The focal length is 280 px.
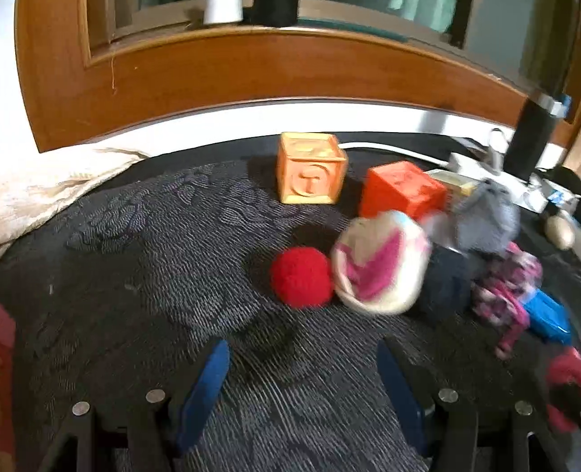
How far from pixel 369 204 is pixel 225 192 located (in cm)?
13.7

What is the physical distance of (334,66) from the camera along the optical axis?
0.339 metres

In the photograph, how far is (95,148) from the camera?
28.4 cm

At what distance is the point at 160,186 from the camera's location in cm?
27.4

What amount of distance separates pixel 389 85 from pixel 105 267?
17.93 inches

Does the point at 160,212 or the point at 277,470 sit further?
the point at 160,212

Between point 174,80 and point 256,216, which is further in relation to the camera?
point 174,80

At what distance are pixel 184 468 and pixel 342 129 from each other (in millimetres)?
461

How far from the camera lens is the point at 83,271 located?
0.190m

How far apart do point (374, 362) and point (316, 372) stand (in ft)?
0.124

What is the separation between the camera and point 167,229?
0.228 meters

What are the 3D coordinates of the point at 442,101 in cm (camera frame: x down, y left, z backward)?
(-26.9, -28.5, -42.9)

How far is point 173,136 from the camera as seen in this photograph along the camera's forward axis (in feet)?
1.115

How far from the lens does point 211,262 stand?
206 mm

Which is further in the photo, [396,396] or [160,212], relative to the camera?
[160,212]

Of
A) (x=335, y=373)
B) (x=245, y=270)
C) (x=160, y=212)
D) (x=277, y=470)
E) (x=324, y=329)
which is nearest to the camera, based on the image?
(x=277, y=470)

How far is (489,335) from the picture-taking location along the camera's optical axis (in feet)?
0.541

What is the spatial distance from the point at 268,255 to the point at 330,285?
0.220 ft

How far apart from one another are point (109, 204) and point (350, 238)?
9.97 inches

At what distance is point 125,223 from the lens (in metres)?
0.231

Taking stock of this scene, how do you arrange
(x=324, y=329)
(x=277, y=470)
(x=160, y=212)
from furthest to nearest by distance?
(x=160, y=212), (x=324, y=329), (x=277, y=470)

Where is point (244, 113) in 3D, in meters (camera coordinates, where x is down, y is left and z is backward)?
(-0.172, 0.065, -0.356)

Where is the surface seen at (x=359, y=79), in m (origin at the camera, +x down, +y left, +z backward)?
(-0.242, -0.100, -0.363)
